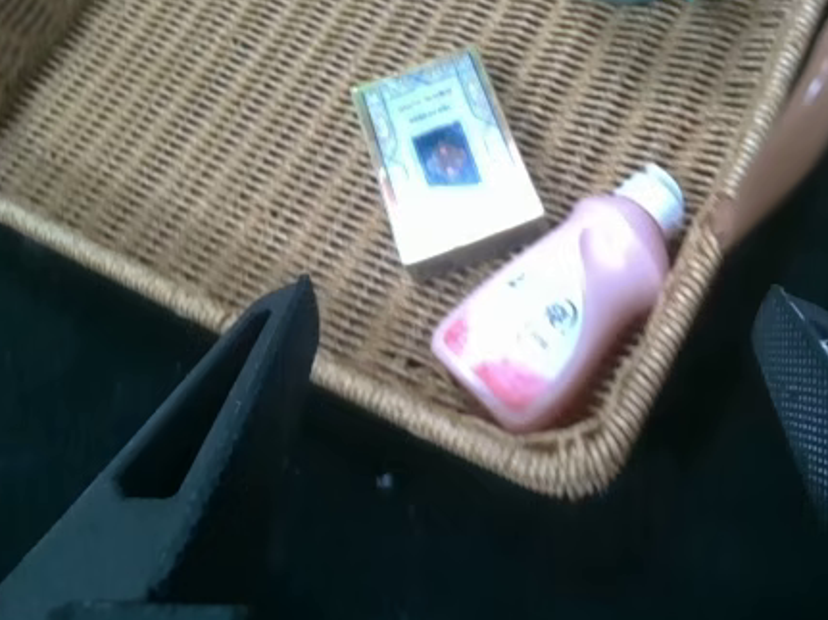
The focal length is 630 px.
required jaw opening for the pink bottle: 4.4 cm
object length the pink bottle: 10.3 cm
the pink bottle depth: 21.4 cm
